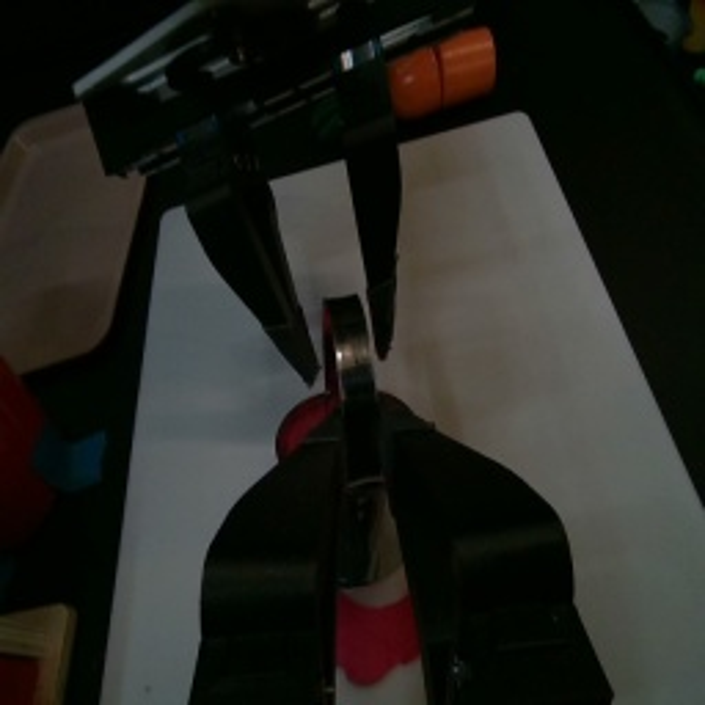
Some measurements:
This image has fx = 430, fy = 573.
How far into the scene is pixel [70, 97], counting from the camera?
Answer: 44 cm
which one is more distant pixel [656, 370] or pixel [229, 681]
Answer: pixel [656, 370]
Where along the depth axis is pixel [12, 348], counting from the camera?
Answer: 30 cm
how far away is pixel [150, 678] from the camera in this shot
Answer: 20 cm
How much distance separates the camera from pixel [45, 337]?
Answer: 30 cm
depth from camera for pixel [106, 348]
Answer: 29 cm
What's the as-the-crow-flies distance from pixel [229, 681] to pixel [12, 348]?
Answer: 32 cm
